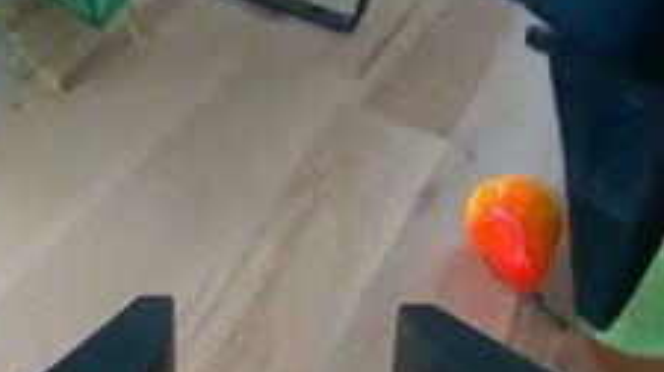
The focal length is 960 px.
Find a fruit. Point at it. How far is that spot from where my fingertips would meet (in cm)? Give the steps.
Where the fingertips would meet: at (290, 362), depth: about 11.0 cm
Fruit: at (512, 214), depth: about 30.9 cm
Ahead = object depth - fingertip depth = 30.9 - 11.0 = 19.9 cm
Right of the fingertips: about 9.0 cm
Down from the fingertips: about -1.3 cm
Straight-line distance = sqrt(ahead^2 + right^2 + down^2) = sqrt(19.9^2 + 9.0^2 + (-1.3)^2) = 21.9 cm
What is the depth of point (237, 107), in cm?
37.9
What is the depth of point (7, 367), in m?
0.258
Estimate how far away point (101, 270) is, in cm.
29.4
